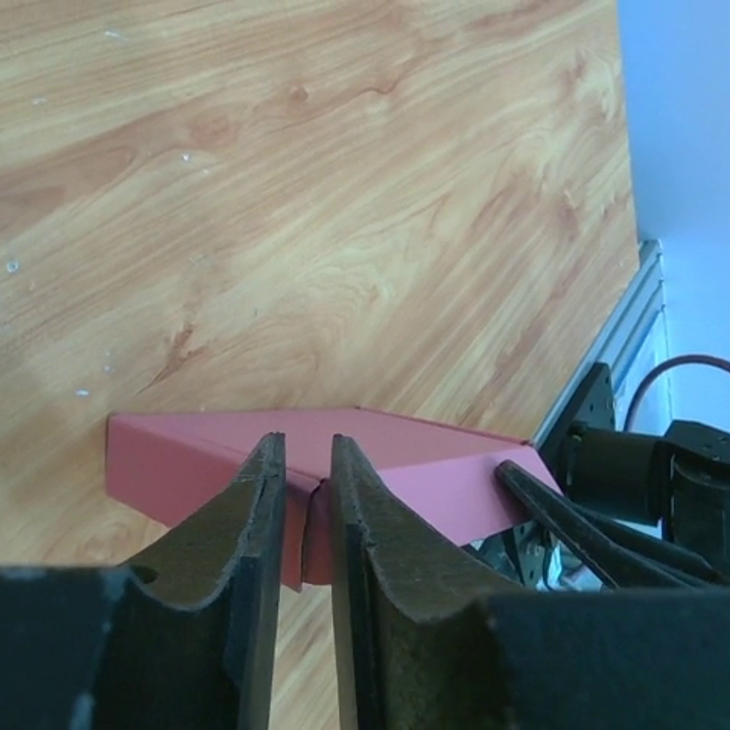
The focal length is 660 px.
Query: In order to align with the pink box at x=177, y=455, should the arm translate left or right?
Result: left
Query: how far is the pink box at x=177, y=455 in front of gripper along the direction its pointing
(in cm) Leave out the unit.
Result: 1.3
